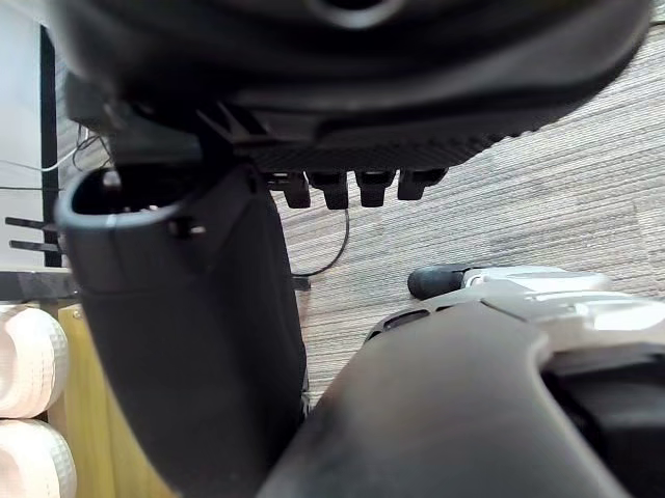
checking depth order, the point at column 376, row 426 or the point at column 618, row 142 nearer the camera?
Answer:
The point at column 376, row 426.
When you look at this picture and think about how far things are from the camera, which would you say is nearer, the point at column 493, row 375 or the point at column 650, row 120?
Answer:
The point at column 493, row 375.
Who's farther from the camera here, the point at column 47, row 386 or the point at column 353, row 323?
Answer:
The point at column 353, row 323.
